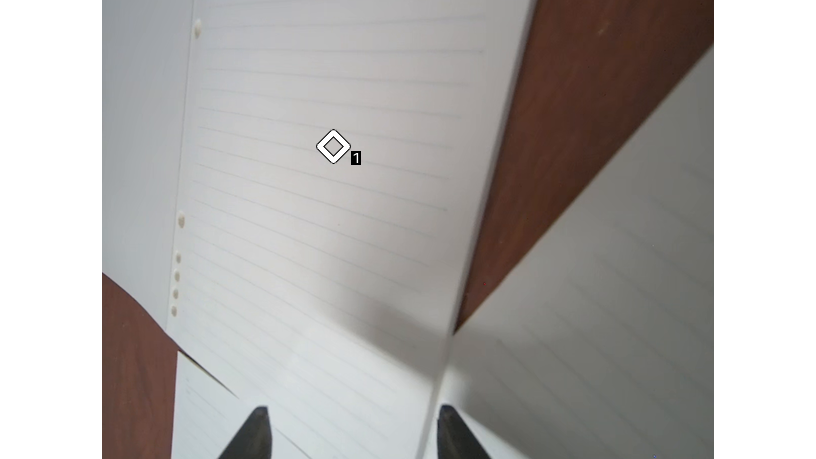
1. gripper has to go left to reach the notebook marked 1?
Yes.
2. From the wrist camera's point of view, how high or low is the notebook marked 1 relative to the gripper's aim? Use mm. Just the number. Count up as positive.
61
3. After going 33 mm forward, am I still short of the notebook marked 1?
Yes.
